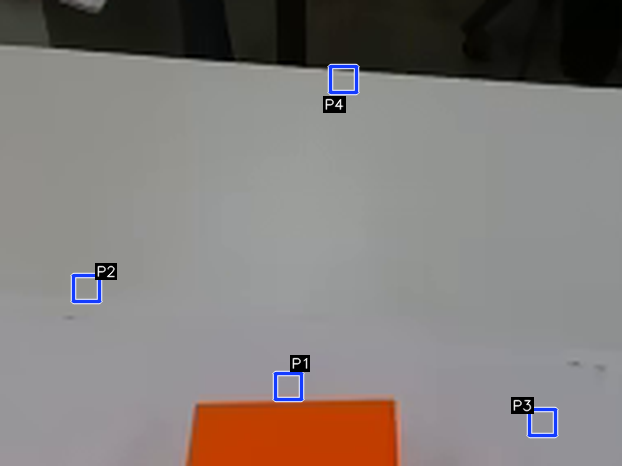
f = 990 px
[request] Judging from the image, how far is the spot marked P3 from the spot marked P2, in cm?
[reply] 27.2 centimetres.
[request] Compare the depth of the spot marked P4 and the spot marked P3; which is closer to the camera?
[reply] The spot marked P3.
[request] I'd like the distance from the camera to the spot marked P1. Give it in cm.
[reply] 53.2 centimetres.
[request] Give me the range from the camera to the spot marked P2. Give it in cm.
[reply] 59.1 centimetres.
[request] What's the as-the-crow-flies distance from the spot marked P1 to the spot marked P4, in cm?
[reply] 29.4 centimetres.
